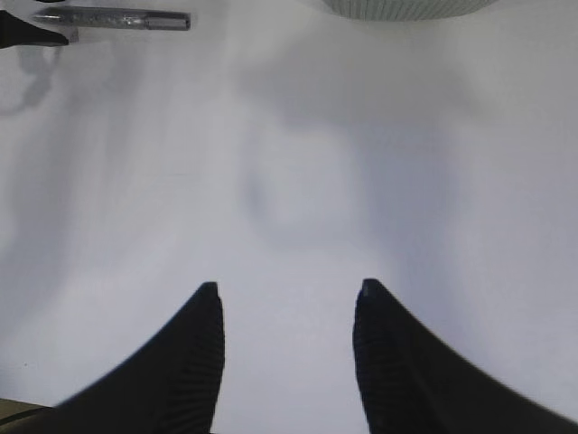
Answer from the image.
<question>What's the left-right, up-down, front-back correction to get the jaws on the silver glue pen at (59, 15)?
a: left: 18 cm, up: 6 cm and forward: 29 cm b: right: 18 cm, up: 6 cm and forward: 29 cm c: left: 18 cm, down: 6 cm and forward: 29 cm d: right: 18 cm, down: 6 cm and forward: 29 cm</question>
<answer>a</answer>
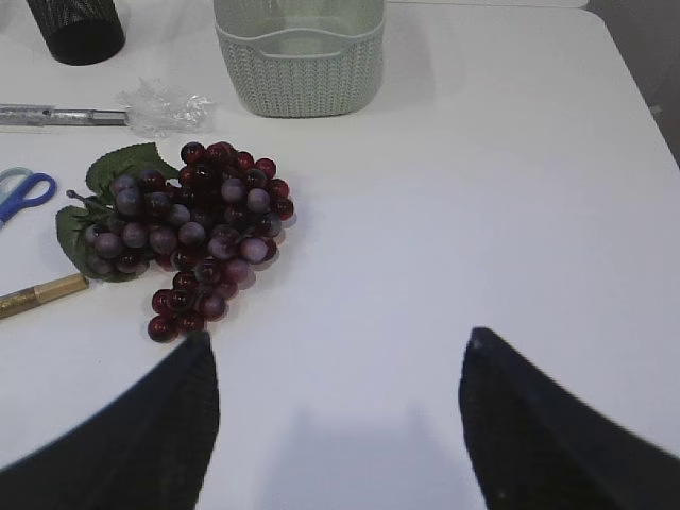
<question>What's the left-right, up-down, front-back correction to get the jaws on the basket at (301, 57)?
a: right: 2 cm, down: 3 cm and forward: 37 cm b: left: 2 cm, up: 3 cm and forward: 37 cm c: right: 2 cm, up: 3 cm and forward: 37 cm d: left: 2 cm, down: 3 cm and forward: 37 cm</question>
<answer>b</answer>
